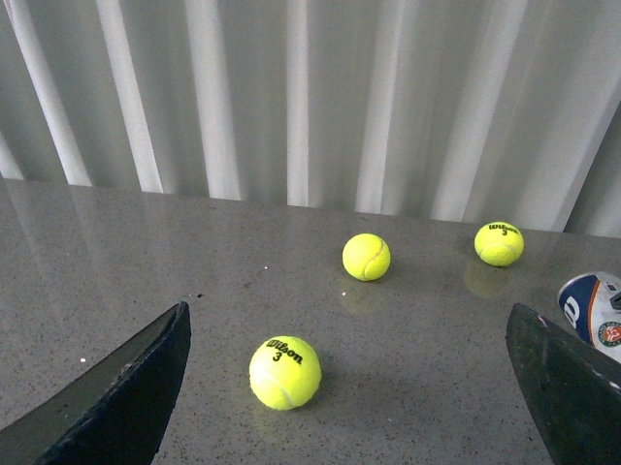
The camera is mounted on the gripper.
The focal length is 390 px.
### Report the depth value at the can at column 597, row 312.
40.8 cm from the camera.

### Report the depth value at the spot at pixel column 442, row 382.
40.6 cm from the camera.

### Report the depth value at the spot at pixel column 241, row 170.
71.5 cm from the camera.

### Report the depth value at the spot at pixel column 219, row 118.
66.0 cm from the camera.

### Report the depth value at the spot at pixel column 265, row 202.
75.0 cm from the camera.

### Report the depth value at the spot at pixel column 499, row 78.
57.8 cm from the camera.

